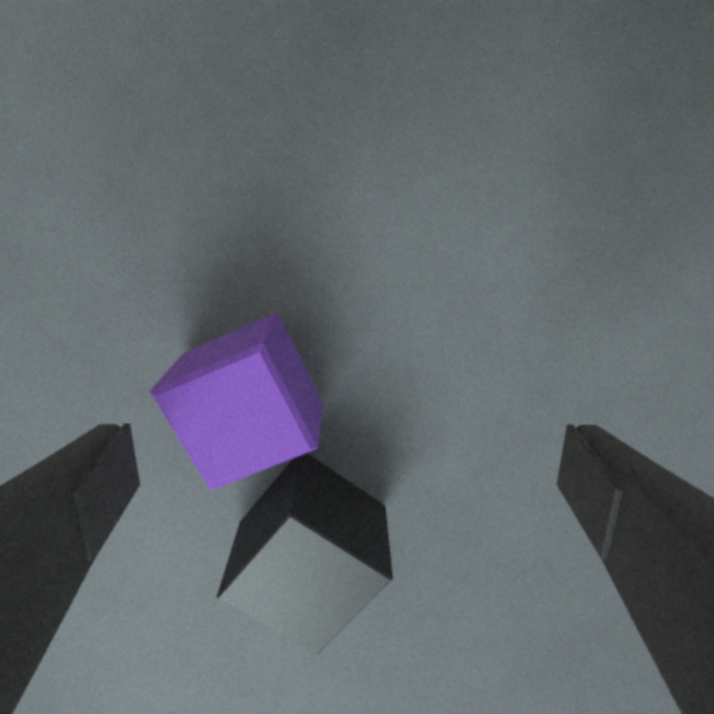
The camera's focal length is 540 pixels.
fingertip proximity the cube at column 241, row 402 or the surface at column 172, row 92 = the cube at column 241, row 402
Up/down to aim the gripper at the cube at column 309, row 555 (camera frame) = down
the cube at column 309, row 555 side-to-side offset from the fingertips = left: 1.1 cm
